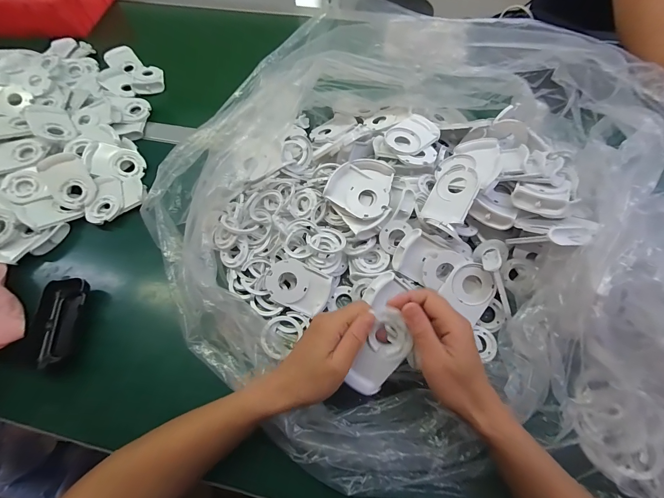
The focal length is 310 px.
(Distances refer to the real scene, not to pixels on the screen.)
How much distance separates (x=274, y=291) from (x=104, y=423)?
233mm

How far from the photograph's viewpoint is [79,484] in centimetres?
27.5

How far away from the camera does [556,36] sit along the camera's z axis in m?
0.376

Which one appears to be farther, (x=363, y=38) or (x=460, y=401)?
(x=363, y=38)

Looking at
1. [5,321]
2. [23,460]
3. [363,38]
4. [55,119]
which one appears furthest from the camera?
[23,460]

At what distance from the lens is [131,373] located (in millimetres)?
368

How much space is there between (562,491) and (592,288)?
180 mm

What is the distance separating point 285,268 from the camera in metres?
0.384

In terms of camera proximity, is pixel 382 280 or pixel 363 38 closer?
pixel 382 280

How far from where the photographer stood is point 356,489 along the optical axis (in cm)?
30.0

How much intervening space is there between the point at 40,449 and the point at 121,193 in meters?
0.797

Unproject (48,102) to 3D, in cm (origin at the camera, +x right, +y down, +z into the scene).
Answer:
(-49.9, -25.8, 54.1)

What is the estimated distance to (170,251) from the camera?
1.348 ft

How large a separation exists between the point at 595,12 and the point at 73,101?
1000 mm

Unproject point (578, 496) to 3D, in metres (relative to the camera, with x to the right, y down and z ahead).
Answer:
(0.197, 0.198, 0.246)

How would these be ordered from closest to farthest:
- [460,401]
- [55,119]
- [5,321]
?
1. [460,401]
2. [5,321]
3. [55,119]

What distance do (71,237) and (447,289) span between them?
0.545m

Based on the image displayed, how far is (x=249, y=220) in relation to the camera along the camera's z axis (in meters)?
0.429

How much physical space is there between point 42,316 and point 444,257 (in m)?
0.504

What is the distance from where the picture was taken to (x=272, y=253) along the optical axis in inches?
16.09

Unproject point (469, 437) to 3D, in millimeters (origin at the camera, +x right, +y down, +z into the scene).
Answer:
(141, 194, 316)

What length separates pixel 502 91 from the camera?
437mm

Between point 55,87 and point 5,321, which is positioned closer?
point 5,321
